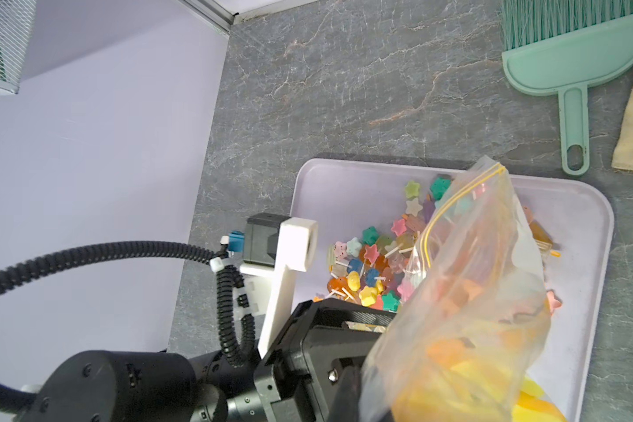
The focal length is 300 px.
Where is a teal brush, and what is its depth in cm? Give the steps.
Location: (579, 20)
Edge pixels: (501, 10), (625, 70)
Size in the image = √((625 − 501)² + (70 − 10)²) = 138 px
True size ≈ 13.5 cm
Depth = focal length × true size ÷ size in the image = 300 × 13.5 ÷ 138 = 29.3 cm
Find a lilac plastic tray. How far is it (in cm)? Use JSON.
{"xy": [570, 206], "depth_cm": 27.7}
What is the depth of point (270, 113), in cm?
52.5
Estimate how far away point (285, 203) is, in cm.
48.1
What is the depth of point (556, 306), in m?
0.273
